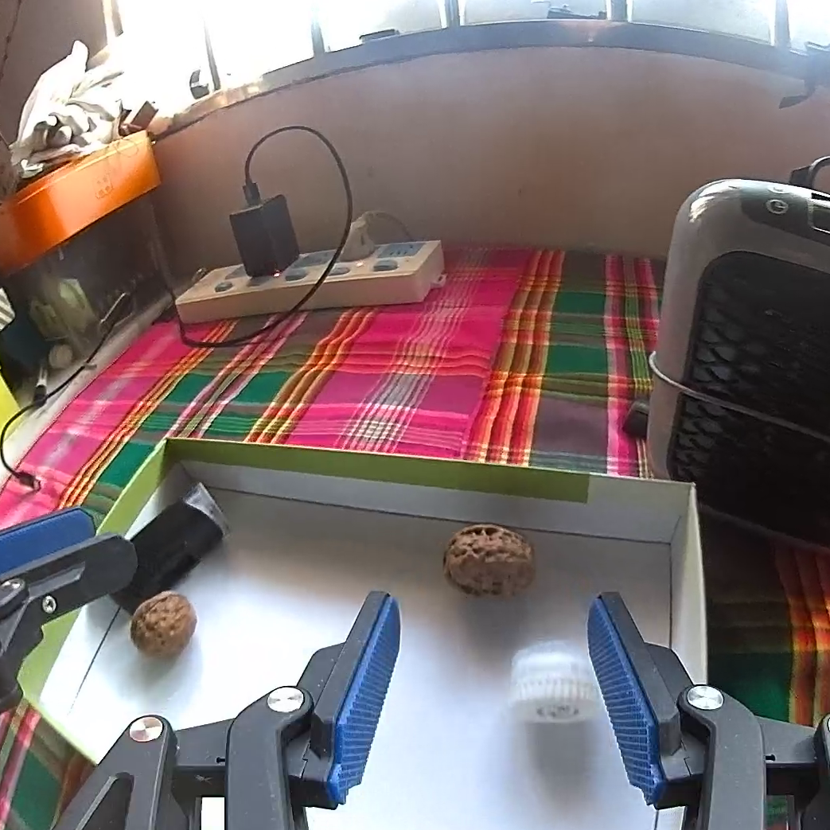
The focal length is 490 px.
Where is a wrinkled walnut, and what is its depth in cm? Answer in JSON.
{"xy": [485, 559], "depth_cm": 15.7}
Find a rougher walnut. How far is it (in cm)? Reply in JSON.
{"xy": [163, 624], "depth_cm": 15.2}
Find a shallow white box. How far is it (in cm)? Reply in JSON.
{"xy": [481, 825], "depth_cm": 12.1}
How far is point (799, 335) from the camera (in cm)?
12.2
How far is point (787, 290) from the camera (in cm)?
11.6
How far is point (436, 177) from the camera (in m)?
0.39
